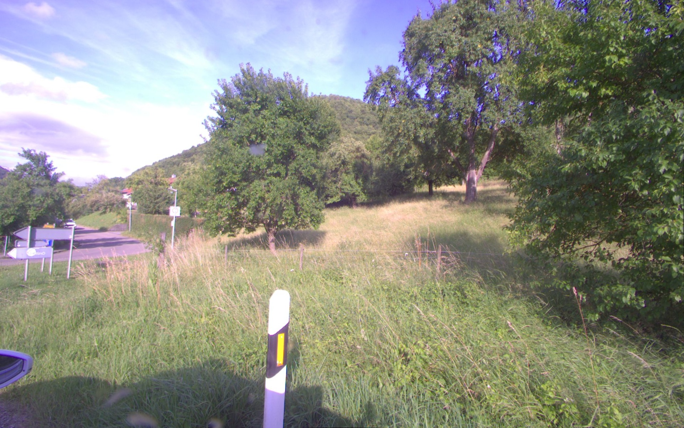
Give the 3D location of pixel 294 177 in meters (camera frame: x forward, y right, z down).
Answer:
(14.62, -2.02, -1.72)

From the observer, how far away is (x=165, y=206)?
154 feet

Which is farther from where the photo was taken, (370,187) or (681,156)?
(370,187)

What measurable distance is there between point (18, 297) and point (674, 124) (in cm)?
1045

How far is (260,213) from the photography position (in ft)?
43.5

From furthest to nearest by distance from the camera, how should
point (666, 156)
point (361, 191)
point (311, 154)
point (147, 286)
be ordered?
point (361, 191) → point (311, 154) → point (147, 286) → point (666, 156)

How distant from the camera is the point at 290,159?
15505 millimetres

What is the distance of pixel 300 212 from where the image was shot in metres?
13.8

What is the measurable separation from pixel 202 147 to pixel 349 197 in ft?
89.6

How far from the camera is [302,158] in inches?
546

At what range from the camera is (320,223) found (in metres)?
14.1

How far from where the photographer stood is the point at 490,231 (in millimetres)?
14912

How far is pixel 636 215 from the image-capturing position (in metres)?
4.85

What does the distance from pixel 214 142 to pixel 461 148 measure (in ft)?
67.3

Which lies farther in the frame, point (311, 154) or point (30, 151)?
point (30, 151)

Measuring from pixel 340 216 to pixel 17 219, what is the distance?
22.8 m

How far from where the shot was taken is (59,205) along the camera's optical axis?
24.3m

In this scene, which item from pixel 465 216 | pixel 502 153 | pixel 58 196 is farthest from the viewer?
pixel 502 153

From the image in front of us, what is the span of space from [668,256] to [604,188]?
1052 mm

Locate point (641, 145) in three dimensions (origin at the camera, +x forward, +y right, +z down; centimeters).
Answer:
(347, 297, -71)

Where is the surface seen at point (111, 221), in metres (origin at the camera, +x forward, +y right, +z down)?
(54.37, -35.93, 0.16)

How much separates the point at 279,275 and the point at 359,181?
28.9 m

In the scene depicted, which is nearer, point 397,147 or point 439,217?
point 439,217
